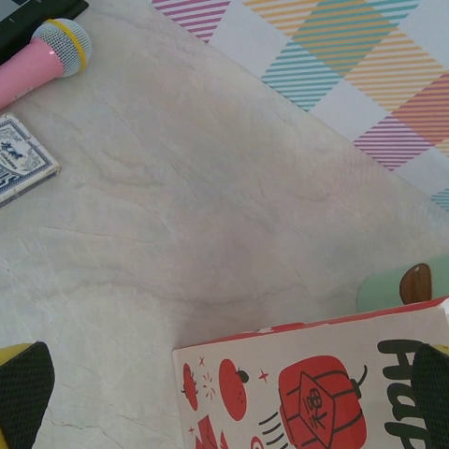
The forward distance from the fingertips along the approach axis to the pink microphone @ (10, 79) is 28 cm.
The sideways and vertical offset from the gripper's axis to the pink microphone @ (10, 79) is 20 cm to the left and 5 cm up.
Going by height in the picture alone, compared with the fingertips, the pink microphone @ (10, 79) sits higher.
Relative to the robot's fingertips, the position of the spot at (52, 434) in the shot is lower.
